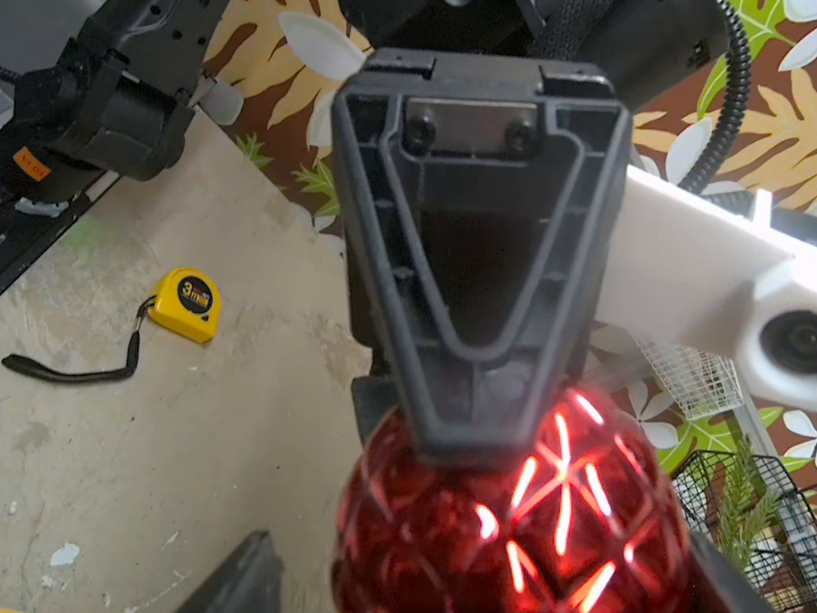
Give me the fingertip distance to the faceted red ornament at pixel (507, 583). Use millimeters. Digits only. 29
